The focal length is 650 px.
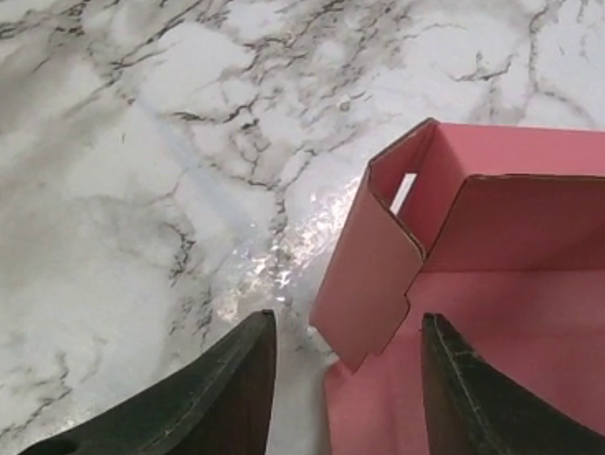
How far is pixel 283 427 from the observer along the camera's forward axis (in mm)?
203

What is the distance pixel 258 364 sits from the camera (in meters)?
0.12

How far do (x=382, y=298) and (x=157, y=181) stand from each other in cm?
9.6

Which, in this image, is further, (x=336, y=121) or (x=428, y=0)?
(x=428, y=0)

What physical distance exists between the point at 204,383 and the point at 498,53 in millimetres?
219

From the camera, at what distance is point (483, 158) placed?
0.497ft

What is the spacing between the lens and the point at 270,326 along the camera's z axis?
0.449 feet

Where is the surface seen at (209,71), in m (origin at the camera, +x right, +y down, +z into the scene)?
(-0.033, -0.056, 0.241)

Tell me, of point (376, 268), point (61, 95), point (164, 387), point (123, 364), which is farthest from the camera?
point (61, 95)

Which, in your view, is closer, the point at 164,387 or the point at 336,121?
the point at 164,387

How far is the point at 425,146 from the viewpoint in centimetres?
16.1

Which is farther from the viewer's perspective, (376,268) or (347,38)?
(347,38)

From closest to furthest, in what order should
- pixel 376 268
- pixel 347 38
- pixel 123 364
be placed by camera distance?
pixel 376 268 < pixel 123 364 < pixel 347 38

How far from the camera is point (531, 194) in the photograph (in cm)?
18.6

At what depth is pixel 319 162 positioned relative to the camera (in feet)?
0.78

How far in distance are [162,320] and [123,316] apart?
0.47 inches

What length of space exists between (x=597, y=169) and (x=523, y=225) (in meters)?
0.05

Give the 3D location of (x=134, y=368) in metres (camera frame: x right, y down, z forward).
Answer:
(-0.050, 0.043, 0.202)

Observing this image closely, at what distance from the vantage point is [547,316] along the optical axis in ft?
0.72

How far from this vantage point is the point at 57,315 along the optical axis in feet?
0.67

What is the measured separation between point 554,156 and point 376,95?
0.11m

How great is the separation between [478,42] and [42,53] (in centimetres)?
16.8

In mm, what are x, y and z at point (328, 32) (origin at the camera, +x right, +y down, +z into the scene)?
(11, -76, 257)
